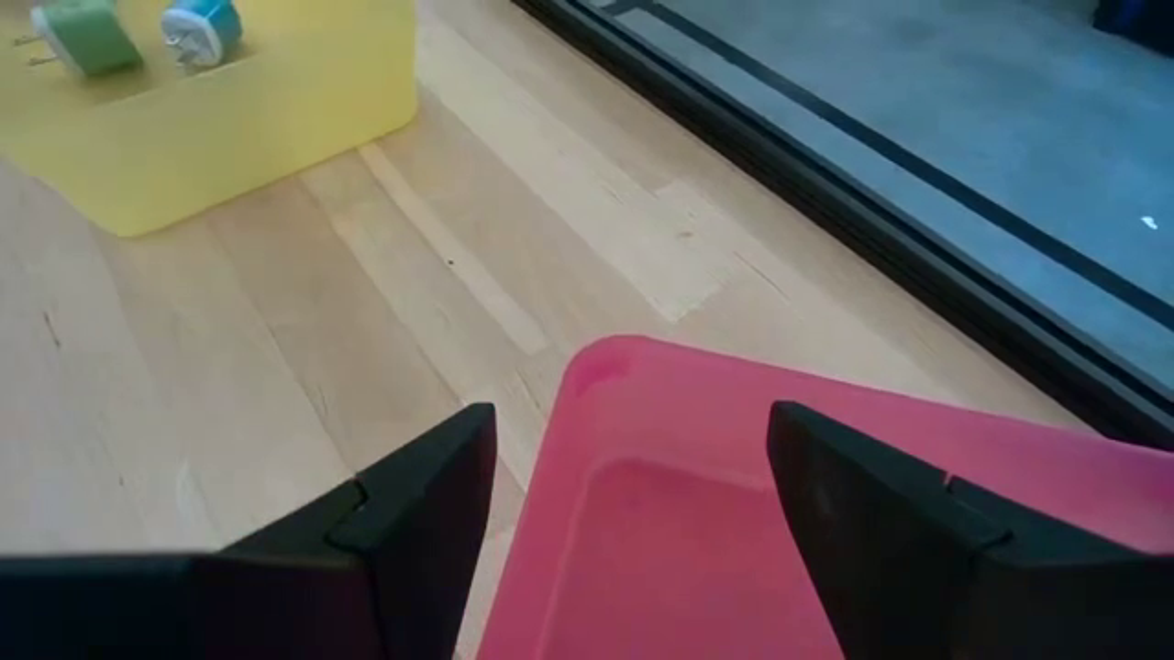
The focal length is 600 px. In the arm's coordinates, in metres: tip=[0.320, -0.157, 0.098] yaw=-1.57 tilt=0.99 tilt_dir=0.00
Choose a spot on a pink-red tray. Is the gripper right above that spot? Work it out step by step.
Pink-red tray: at (736, 495)
Going straight down, the gripper lands at: (617, 581)
Gap right in the picture ~ 0.045 m
Gap up in the picture ~ 0.030 m
Picture right, in the arm's axes = (cos(yaw), sin(yaw)) = (cos(-1.57), sin(-1.57)) = (0.001, -1.000)
Picture up, in the arm's axes = (-sin(yaw), cos(yaw)) = (1.000, 0.001)
Move = gap right * picture right + gap up * picture up = 0.045 * (0.001, -1.000) + 0.030 * (1.000, 0.001) = (0.030, -0.045) m
New position = tip + move = (0.320, -0.157) + (0.030, -0.045) = (0.350, -0.202) m
Distance to move = sqrt(0.030**2 + (-0.045)**2) = 0.054 m
Lined up (within 0.02 m)? 0.054 >= 0.02, so no
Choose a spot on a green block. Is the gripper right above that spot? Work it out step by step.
Green block: at (77, 33)
Going straight down, the gripper lands at: (617, 581)
Gap right in the picture ~ -0.299 m
Gap up in the picture ~ 0.284 m
Picture right, in the arm's axes = (cos(yaw), sin(yaw)) = (cos(-1.57), sin(-1.57)) = (0.001, -1.000)
Picture up, in the arm's axes = (-sin(yaw), cos(yaw)) = (1.000, 0.001)
Move = gap right * picture right + gap up * picture up = -0.299 * (0.001, -1.000) + 0.284 * (1.000, 0.001) = (0.284, 0.299) m
New position = tip + move = (0.320, -0.157) + (0.284, 0.299) = (0.604, 0.142) m
Distance to move = sqrt(0.284**2 + 0.299**2) = 0.412 m
Lined up (within 0.02 m)? 0.412 >= 0.02, so no
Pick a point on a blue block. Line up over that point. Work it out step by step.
Blue block: at (199, 28)
Going straight down, the gripper lands at: (617, 581)
Gap right in the picture ~ -0.236 m
Gap up in the picture ~ 0.295 m
Picture right, in the arm's axes = (cos(yaw), sin(yaw)) = (cos(-1.57), sin(-1.57)) = (0.001, -1.000)
Picture up, in the arm's axes = (-sin(yaw), cos(yaw)) = (1.000, 0.001)
Move = gap right * picture right + gap up * picture up = -0.236 * (0.001, -1.000) + 0.295 * (1.000, 0.001) = (0.295, 0.236) m
New position = tip + move = (0.320, -0.157) + (0.295, 0.236) = (0.615, 0.079) m
Distance to move = sqrt(0.295**2 + 0.236**2) = 0.378 m
Lined up already (within 0.02 m)? 0.378 >= 0.02, so no
